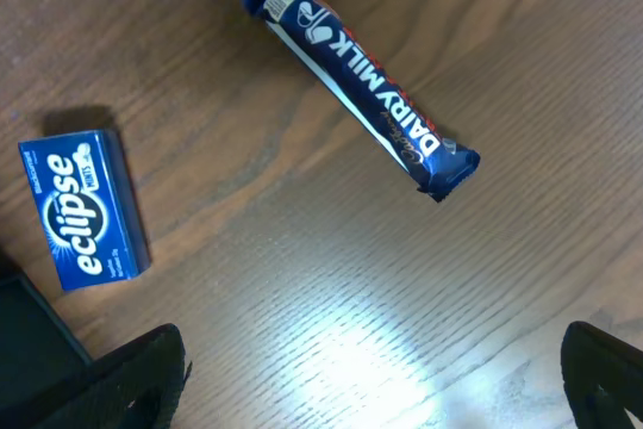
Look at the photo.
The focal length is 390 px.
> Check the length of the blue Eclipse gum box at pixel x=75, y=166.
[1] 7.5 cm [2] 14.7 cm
1
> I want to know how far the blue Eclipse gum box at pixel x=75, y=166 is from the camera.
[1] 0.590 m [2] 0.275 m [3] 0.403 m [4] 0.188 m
4
